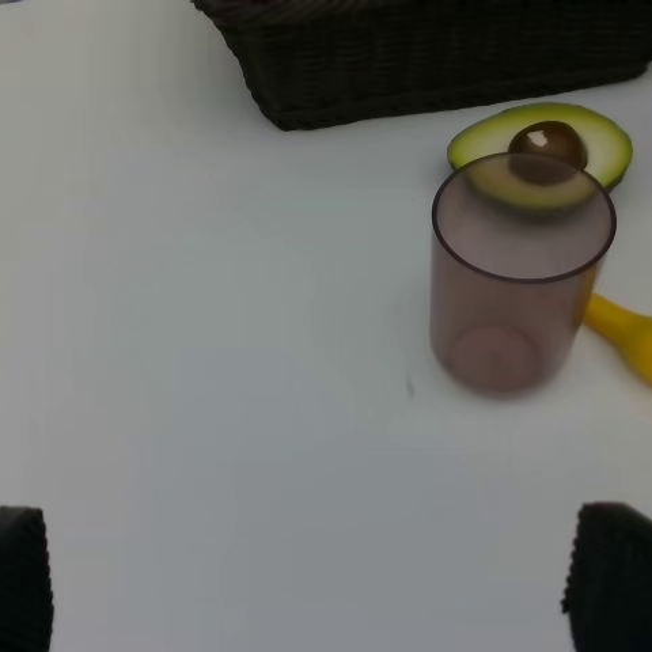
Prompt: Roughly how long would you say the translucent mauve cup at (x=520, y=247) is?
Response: 10.1 centimetres

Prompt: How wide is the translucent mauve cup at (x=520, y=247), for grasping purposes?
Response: 6.0 centimetres

